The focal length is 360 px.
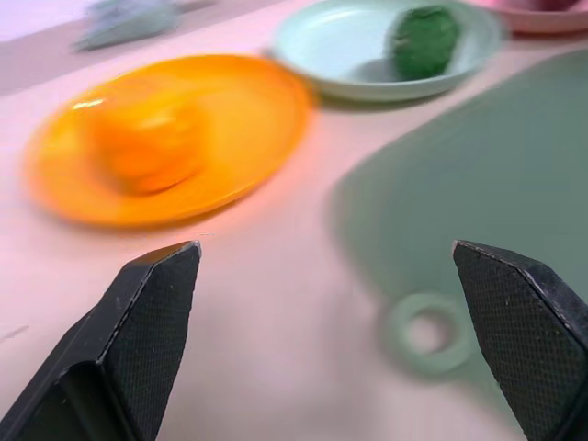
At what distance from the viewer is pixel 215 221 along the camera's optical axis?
21.7 centimetres

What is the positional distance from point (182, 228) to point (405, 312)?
134 millimetres

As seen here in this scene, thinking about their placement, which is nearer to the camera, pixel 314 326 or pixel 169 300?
pixel 169 300

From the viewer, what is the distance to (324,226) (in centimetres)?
20.4

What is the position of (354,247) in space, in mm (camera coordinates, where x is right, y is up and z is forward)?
(31, -14, 191)

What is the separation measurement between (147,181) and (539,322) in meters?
0.208

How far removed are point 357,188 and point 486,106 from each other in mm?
125

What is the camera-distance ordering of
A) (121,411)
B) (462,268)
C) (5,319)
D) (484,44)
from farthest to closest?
(484,44) > (5,319) > (462,268) > (121,411)

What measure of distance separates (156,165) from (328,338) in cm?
13.9

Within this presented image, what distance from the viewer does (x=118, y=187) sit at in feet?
0.771

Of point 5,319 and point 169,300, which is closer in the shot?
point 169,300

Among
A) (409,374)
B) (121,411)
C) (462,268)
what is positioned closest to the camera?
(121,411)

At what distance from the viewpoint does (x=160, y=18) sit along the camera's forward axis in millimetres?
446

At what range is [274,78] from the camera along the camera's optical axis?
0.960 feet

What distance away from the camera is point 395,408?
0.138m

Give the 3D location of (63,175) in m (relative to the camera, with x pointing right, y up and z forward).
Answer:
(-0.156, 0.032, 0.243)

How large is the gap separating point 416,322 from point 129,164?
0.584 ft

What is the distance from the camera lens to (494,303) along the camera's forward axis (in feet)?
0.269

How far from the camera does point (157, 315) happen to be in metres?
0.073

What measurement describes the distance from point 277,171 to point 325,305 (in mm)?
104

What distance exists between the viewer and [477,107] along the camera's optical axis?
0.258 m

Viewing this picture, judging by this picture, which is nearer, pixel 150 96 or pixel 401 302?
pixel 401 302

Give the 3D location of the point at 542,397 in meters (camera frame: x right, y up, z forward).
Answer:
(0.046, -0.033, 0.066)
